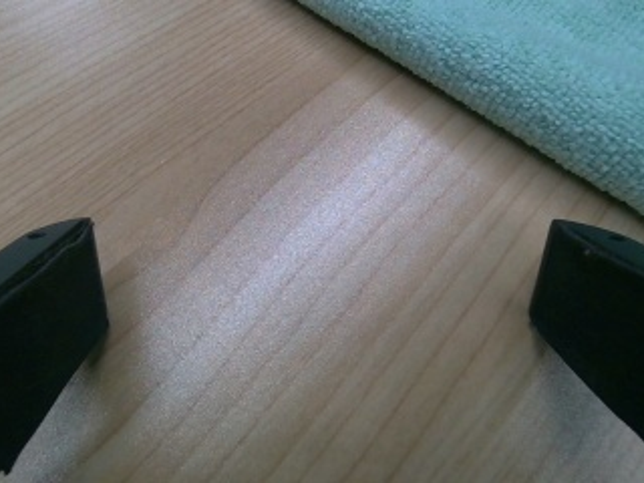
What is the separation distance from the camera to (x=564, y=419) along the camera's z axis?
9.3 centimetres

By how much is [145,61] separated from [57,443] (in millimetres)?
99

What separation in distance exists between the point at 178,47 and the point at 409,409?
113 millimetres

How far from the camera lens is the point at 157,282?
3.79 inches

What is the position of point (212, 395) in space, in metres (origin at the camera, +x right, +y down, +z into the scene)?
(-0.023, 0.032, 0.088)

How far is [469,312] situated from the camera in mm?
100

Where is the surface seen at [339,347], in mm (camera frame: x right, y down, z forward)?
(3, 23, 94)

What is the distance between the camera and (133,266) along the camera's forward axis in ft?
0.32

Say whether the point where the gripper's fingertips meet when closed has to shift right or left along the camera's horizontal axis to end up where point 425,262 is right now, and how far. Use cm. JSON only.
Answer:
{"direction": "right", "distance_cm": 2.2}

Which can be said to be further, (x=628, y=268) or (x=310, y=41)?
(x=310, y=41)

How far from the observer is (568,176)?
11.6 cm

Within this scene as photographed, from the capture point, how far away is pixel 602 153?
0.11 m

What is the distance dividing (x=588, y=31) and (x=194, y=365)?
0.440 feet

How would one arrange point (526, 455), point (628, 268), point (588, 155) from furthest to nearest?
point (588, 155) > point (526, 455) > point (628, 268)

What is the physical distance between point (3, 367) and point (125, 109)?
0.08 m

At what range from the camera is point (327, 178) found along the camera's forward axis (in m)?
0.11

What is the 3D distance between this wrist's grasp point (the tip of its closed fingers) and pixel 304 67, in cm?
5.3

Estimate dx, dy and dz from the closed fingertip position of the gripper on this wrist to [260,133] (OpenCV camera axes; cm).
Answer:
(-1.8, -3.0, 0.2)

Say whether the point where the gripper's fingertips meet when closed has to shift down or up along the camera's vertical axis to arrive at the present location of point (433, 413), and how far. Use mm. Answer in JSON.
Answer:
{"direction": "down", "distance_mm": 33}

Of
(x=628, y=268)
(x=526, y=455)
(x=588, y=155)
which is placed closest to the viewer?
(x=628, y=268)

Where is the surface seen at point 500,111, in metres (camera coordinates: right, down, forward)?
(0.045, -0.033, 0.115)

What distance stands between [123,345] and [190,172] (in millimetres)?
44

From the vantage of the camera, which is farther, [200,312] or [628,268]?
[200,312]

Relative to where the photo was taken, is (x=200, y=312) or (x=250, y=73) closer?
(x=200, y=312)

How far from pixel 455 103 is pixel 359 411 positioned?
8.5cm

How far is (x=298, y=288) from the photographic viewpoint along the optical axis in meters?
0.10

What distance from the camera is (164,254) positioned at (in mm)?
99
